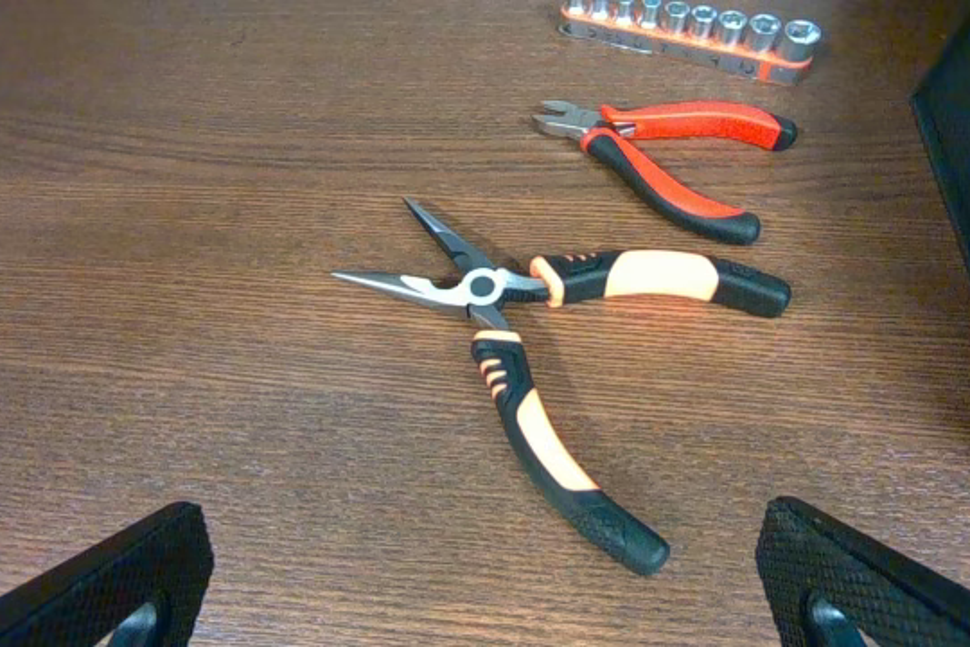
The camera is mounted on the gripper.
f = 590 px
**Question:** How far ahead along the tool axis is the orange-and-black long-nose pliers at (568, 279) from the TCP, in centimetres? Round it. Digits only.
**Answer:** 12

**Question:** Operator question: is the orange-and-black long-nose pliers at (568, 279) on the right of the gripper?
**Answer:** Yes.

